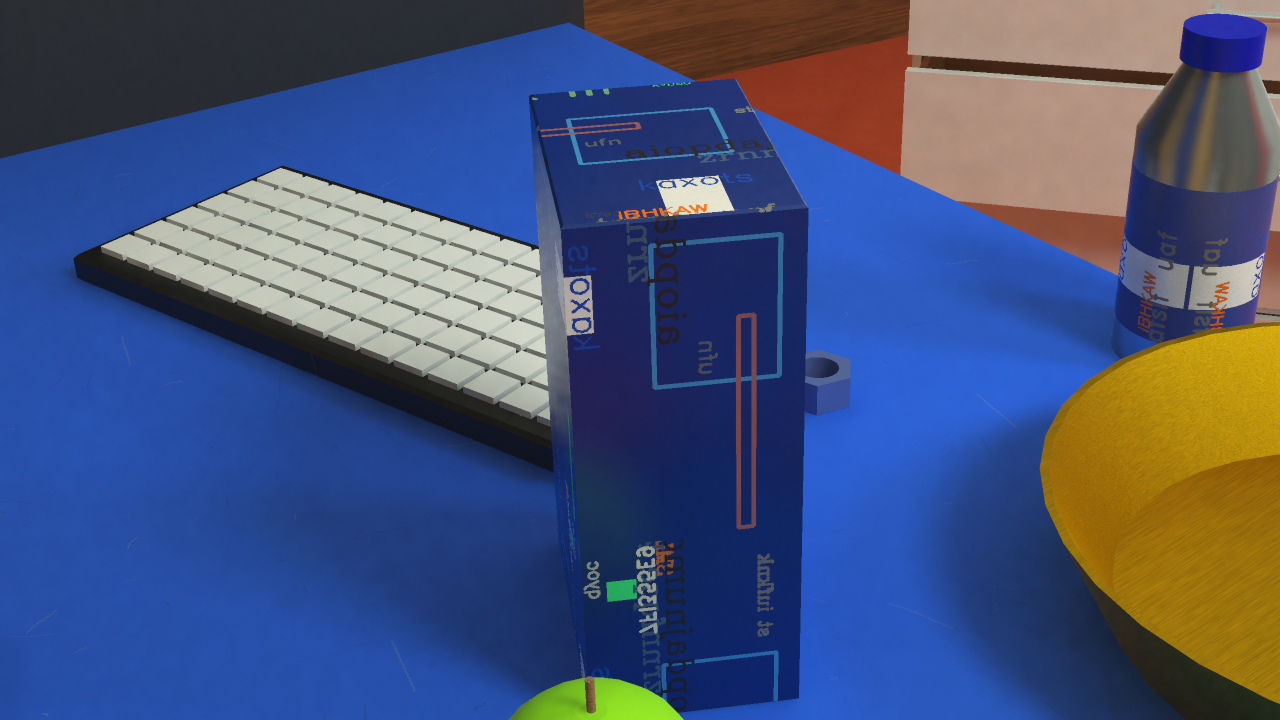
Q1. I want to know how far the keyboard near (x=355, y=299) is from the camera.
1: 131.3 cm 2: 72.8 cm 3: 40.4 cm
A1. 2

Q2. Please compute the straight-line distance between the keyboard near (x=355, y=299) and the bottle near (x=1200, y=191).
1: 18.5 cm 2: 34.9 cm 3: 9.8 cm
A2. 2

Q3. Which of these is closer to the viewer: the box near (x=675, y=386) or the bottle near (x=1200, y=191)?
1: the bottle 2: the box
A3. 2

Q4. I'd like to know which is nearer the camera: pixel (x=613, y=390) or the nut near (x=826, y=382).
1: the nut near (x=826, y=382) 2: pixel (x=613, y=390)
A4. 2

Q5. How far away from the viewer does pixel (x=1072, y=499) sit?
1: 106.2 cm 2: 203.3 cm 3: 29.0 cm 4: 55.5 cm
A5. 4

